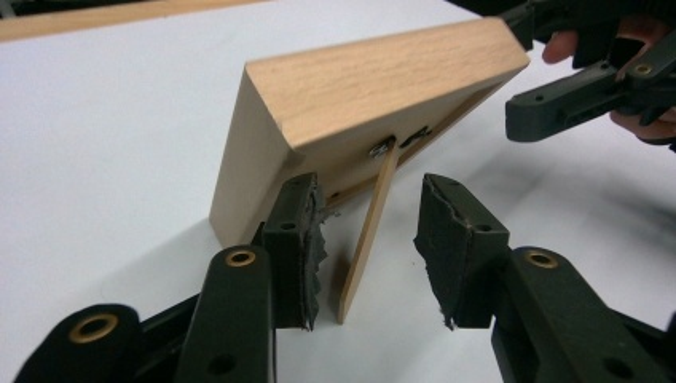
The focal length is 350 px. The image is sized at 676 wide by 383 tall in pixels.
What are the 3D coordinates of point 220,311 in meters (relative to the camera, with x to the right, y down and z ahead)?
(-0.019, 0.020, 0.056)

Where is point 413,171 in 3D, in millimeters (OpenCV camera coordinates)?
(55, -15, 254)

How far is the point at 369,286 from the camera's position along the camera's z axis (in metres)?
0.185

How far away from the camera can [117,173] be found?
212mm

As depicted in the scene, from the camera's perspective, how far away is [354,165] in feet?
0.503

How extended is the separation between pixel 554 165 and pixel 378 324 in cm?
21.6

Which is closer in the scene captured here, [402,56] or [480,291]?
[480,291]

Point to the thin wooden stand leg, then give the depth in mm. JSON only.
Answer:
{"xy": [367, 235], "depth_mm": 161}

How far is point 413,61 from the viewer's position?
12.2cm

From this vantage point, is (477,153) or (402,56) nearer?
(402,56)

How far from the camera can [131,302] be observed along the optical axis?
0.527 feet

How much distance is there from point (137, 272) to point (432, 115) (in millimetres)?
160

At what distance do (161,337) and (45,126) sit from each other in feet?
0.801

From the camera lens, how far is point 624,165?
0.303 m

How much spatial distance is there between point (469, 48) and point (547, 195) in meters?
0.171

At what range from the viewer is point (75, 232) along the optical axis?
0.181 metres

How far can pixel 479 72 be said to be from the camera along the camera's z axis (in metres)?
0.135

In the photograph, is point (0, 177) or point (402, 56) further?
point (0, 177)
